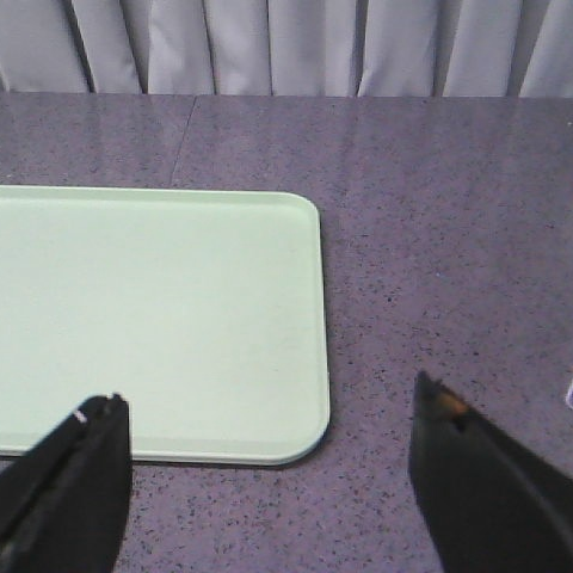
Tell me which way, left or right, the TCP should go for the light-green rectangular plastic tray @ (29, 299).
Left.

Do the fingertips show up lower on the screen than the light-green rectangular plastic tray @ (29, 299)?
Yes.

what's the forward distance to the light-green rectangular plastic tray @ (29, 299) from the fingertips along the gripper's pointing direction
11.4 in.

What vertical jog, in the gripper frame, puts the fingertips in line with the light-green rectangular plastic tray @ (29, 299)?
3.7 in down.

